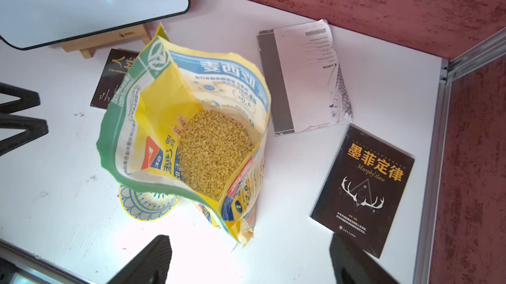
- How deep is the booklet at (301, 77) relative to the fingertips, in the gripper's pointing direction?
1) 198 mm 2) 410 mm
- 2
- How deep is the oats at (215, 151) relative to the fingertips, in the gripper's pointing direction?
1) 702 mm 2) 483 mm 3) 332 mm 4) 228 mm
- 4
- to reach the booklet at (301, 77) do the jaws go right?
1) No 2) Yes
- 2
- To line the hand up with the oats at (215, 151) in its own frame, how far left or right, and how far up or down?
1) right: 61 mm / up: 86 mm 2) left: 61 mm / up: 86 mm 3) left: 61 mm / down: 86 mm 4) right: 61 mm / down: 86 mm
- 3
